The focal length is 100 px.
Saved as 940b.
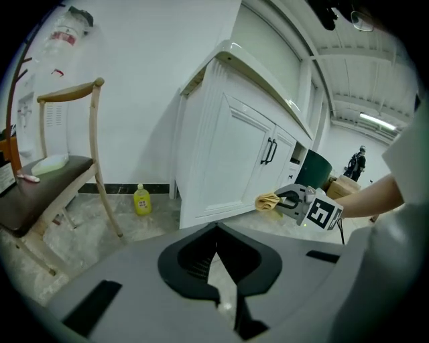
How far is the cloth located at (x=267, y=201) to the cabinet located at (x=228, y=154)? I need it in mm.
192 millimeters
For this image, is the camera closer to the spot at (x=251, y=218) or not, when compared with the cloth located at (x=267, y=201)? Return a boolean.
false
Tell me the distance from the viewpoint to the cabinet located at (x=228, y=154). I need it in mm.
336 millimeters
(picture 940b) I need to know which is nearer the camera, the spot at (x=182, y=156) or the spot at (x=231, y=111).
the spot at (x=231, y=111)
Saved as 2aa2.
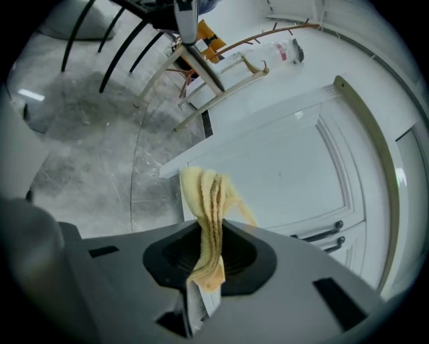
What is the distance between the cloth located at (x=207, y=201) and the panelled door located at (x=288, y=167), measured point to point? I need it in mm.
198 millimeters
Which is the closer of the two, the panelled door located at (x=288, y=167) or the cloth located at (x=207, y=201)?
the cloth
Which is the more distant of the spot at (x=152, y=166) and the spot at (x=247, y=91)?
the spot at (x=247, y=91)
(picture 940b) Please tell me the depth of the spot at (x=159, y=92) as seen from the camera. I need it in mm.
496 millimeters
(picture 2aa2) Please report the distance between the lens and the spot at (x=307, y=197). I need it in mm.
164 millimeters
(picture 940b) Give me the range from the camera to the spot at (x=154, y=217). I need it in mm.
560 millimeters
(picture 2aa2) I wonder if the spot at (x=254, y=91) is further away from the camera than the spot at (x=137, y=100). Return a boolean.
true
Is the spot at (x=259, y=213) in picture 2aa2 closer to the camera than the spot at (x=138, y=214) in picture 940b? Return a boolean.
true
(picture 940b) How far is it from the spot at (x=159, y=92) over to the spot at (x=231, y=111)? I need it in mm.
567 millimeters
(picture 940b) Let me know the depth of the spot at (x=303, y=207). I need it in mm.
202 millimeters
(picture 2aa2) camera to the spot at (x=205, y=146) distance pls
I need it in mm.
324 millimeters
